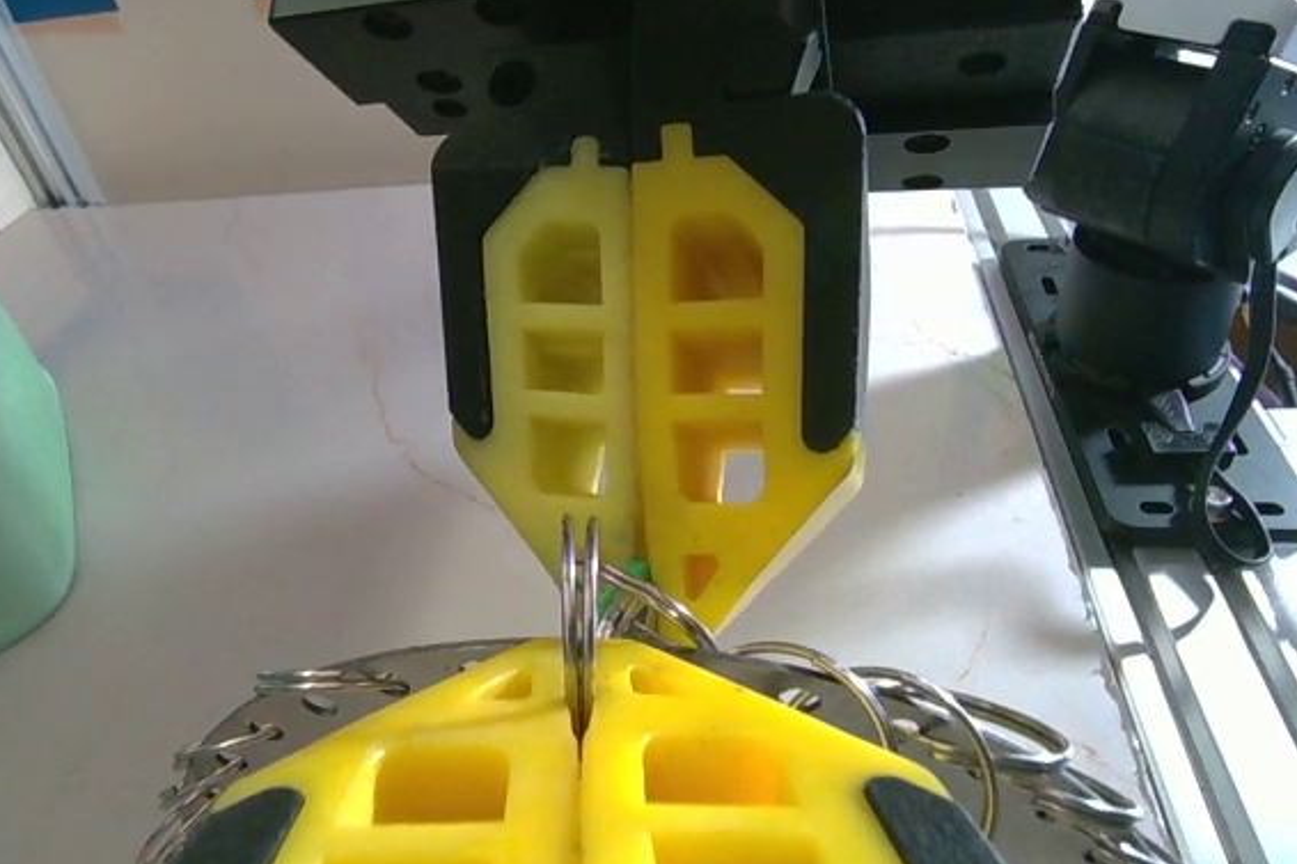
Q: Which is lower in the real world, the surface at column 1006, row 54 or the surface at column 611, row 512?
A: surface at column 611, row 512
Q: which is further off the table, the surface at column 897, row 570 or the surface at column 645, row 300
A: surface at column 645, row 300
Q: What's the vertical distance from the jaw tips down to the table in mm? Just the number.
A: 194
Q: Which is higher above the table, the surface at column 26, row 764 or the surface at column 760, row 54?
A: surface at column 760, row 54
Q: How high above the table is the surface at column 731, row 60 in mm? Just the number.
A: 240
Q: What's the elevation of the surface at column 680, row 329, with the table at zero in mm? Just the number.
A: 214
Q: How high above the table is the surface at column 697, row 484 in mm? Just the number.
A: 194
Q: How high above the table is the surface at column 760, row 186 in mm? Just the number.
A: 228
